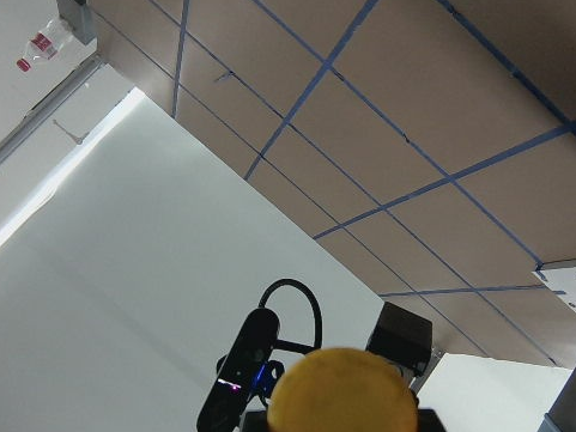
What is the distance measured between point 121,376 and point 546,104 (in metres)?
2.218

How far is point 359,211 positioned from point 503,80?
55.1 cm

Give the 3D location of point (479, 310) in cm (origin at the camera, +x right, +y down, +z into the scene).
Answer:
(38.7, 19.1, 111.1)

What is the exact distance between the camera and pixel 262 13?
0.786 meters

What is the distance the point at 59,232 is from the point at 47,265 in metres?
0.147

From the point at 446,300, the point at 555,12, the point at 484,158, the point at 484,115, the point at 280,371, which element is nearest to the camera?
the point at 280,371

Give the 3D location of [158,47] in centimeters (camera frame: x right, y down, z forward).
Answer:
(-25.8, -33.6, 113.4)

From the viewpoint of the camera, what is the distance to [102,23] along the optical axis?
122.9 cm

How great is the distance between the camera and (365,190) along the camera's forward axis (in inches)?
40.38

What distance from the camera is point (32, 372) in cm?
234.4

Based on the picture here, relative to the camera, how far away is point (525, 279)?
0.889 m

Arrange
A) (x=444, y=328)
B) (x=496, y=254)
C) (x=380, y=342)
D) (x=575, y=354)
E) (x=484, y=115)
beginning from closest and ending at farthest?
(x=380, y=342), (x=484, y=115), (x=496, y=254), (x=575, y=354), (x=444, y=328)

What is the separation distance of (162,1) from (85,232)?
168.6 centimetres

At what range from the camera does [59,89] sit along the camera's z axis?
1.488 meters

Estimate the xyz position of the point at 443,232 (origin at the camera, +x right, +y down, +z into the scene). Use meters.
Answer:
(0.266, 0.029, 0.949)

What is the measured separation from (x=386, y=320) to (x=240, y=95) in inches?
33.58

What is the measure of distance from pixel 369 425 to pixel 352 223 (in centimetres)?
106.3

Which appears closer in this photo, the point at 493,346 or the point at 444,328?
the point at 493,346

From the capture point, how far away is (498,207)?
779 millimetres

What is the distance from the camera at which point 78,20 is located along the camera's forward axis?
1.370 metres

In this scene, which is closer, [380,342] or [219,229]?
[380,342]

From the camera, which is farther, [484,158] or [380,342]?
[484,158]

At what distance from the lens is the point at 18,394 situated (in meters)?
2.327
